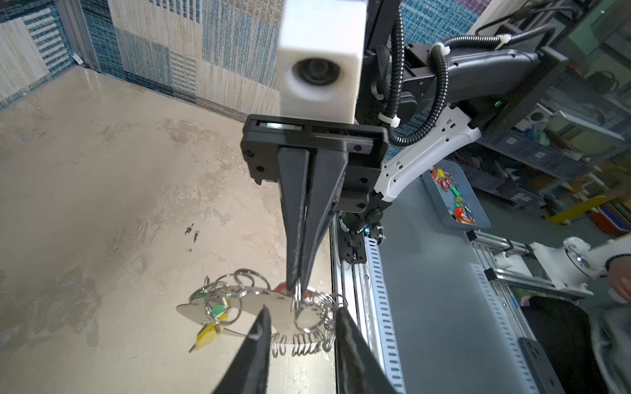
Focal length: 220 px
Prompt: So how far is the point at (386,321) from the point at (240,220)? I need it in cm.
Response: Somewhere around 37.7 centimeters.

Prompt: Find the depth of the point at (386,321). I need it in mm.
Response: About 476 millimeters.

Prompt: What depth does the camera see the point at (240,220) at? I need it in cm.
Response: 49.1 centimeters or so.

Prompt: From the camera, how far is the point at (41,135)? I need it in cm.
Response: Around 44.0 centimeters.

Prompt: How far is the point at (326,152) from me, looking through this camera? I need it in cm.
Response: Somewhere near 14.3 centimeters.

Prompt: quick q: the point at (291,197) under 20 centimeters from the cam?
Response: Yes.

